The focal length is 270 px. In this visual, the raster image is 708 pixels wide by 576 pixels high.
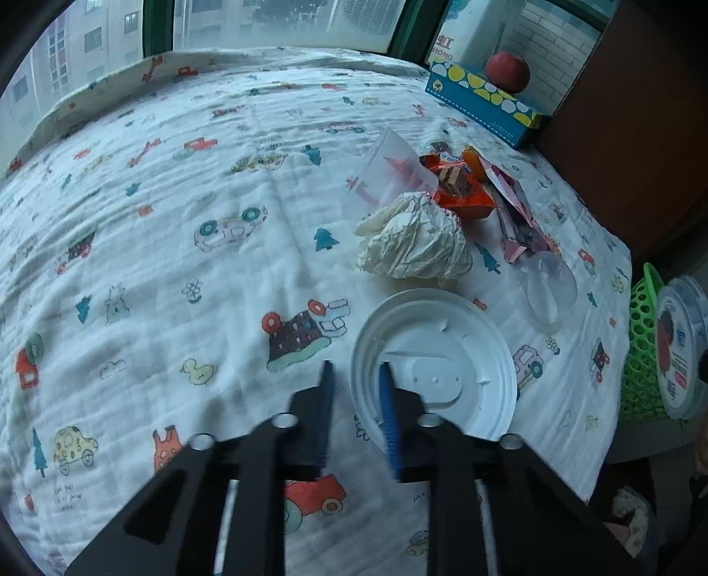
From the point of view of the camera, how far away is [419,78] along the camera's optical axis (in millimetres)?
468

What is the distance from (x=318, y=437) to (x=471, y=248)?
0.181 m

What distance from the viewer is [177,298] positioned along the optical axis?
0.130m

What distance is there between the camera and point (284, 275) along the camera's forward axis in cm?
15.1

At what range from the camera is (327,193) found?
192mm

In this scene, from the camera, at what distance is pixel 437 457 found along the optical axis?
0.062 metres

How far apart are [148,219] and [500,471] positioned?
0.768 ft

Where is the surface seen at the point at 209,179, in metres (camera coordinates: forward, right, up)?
(0.177, -0.113, 0.096)

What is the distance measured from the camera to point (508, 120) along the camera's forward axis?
326 millimetres

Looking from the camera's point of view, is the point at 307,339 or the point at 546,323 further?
the point at 546,323

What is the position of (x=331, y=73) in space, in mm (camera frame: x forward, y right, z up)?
(360, -40, 406)

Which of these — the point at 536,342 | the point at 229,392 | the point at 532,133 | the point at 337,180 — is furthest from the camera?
the point at 532,133

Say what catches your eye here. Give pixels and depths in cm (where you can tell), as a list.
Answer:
- bed (186,248): 14.6 cm
- clear cup (390,173)
- orange snack wrapper (460,186): 18.8 cm
- blue tissue box (482,104): 34.2 cm
- white plastic lid (436,366): 14.4 cm
- pink wrapper (518,213): 19.8 cm

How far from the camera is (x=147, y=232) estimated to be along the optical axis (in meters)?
0.144

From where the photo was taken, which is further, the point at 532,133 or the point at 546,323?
the point at 532,133

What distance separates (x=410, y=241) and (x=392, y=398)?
2.92 inches

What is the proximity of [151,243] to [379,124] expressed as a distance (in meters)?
0.271

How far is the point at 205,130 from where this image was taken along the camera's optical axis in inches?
8.26
